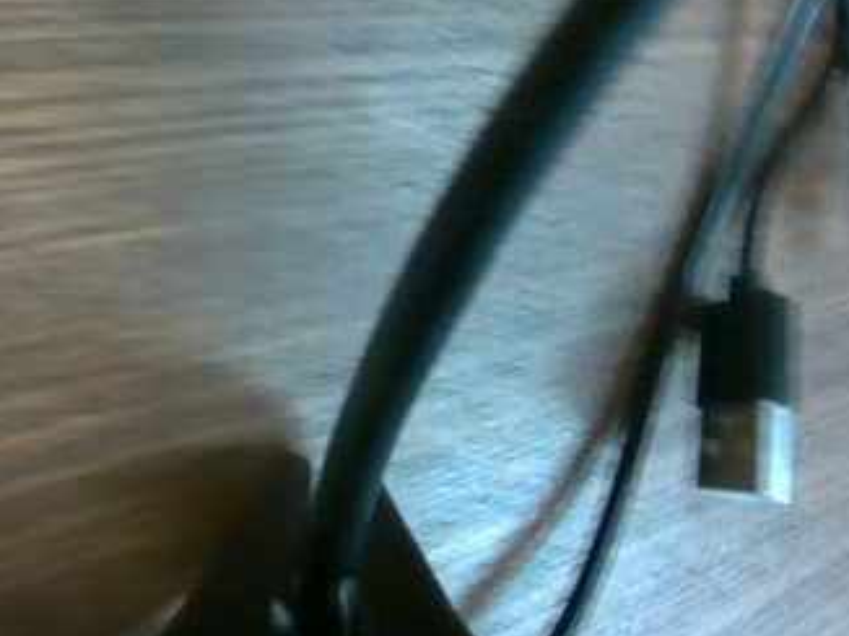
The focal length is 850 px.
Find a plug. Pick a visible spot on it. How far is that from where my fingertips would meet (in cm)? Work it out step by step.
Where the fingertips would meet: at (320, 499), depth: about 9.5 cm
Plug: at (746, 372), depth: about 12.9 cm
Forward = object depth - fingertip depth = 12.9 - 9.5 = 3.4 cm
Right of the fingertips: about 6.5 cm
Down from the fingertips: about -0.7 cm
Straight-line distance = sqrt(forward^2 + right^2 + down^2) = sqrt(3.4^2 + 6.5^2 + (-0.7)^2) = 7.4 cm
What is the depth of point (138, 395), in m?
0.090
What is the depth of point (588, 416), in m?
0.124
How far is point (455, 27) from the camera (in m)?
0.106
